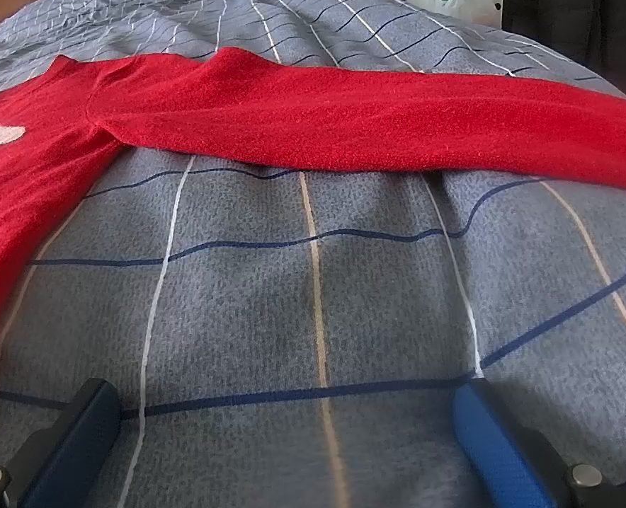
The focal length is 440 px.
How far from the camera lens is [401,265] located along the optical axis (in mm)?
131

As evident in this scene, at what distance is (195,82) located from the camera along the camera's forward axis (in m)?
0.261

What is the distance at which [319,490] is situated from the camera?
7.8cm

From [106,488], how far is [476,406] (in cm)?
8.3

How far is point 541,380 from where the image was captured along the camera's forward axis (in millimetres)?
91

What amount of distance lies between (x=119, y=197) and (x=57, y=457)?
122 mm

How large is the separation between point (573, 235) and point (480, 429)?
3.02 inches

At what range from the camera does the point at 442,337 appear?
11.0 centimetres

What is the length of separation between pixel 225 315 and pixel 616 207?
141mm

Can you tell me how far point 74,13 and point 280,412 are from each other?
54.34 inches

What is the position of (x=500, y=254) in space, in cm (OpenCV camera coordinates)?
(5.9, 0.0, 12.8)

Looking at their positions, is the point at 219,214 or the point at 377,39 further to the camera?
the point at 377,39

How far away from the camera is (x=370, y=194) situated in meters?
0.161

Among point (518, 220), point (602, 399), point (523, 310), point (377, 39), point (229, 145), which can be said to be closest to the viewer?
point (602, 399)

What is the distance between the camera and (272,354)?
0.105 metres

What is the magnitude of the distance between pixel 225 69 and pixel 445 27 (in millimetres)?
177

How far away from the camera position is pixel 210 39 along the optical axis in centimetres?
37.7

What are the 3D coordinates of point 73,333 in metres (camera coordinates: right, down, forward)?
(-0.066, 0.022, 0.106)

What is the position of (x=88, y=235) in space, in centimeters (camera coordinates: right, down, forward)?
(-8.1, -0.7, 14.3)

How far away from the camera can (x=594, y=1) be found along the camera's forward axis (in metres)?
1.117

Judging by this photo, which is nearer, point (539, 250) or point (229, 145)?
point (539, 250)

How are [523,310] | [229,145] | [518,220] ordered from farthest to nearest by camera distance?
1. [229,145]
2. [518,220]
3. [523,310]

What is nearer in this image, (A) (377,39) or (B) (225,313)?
(B) (225,313)
